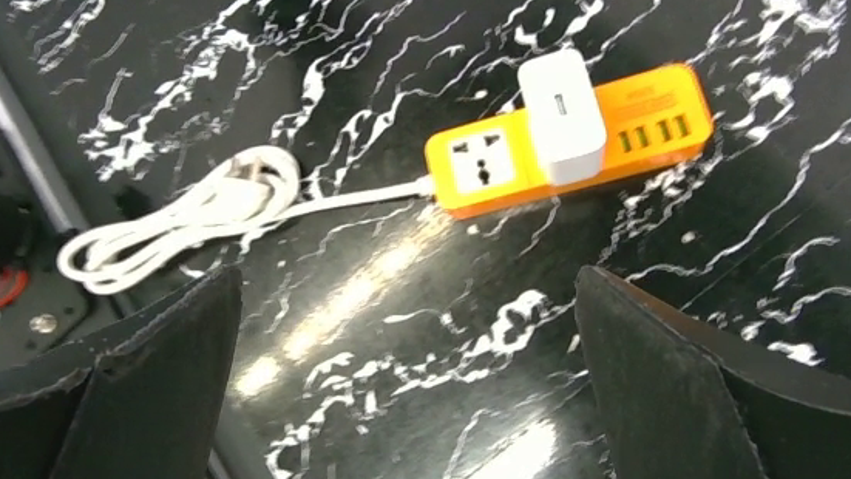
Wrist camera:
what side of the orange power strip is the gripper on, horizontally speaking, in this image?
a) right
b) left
b) left
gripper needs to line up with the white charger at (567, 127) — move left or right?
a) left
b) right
b) right
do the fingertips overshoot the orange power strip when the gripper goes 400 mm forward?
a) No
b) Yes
b) Yes
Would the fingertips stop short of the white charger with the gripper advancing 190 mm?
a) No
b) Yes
a) No
